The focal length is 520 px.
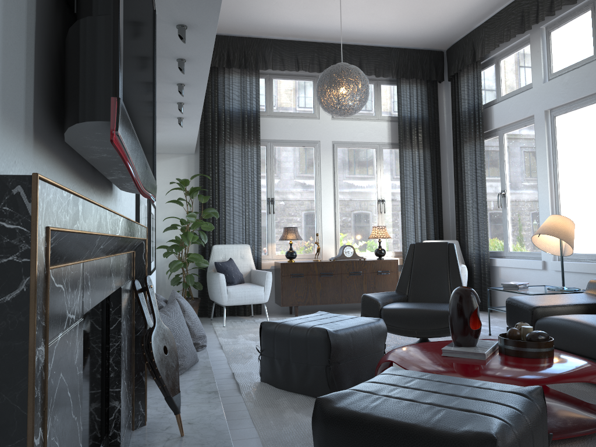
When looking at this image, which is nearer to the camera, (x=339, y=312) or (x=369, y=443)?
(x=369, y=443)

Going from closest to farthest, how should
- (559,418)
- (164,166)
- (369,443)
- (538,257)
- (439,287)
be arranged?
(369,443) → (559,418) → (439,287) → (538,257) → (164,166)

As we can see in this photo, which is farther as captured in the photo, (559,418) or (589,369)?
(559,418)

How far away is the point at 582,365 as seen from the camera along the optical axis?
87.9 inches

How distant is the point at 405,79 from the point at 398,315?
3850 millimetres

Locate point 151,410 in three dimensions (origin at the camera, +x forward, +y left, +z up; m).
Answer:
(2.18, 0.62, -0.87)

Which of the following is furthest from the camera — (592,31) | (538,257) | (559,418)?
(538,257)

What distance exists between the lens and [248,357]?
149 inches

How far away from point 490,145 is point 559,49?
138 cm

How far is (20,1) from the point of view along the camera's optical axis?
26.7 inches

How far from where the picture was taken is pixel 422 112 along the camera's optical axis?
21.8ft

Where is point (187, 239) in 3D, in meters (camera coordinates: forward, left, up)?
(5.24, 1.13, -0.37)

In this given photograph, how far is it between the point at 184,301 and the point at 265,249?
2.75 meters

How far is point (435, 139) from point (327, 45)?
184 centimetres

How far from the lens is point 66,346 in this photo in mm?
792

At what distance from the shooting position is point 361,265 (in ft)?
19.4

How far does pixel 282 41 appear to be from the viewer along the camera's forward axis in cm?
624

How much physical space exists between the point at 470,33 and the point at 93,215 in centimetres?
617

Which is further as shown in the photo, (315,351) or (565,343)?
(565,343)

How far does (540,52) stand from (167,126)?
146 inches

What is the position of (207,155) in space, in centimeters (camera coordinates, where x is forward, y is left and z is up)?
(600, 105, 56)

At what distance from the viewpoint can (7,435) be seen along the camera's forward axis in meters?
0.44

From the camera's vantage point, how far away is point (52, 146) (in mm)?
849
